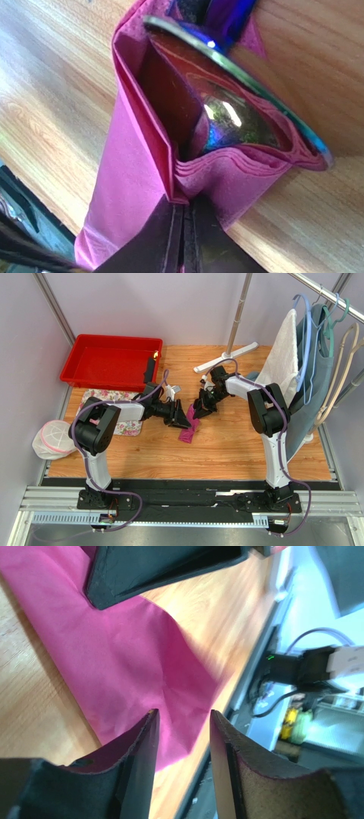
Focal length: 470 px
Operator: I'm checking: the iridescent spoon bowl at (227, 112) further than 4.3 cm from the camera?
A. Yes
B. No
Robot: A
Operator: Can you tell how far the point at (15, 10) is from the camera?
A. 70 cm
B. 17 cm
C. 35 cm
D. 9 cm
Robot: B
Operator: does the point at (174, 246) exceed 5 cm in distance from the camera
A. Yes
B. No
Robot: A
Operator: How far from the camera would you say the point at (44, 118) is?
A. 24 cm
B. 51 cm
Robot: A
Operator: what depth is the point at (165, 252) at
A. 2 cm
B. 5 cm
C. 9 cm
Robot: C
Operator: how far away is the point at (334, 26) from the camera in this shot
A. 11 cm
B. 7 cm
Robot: B
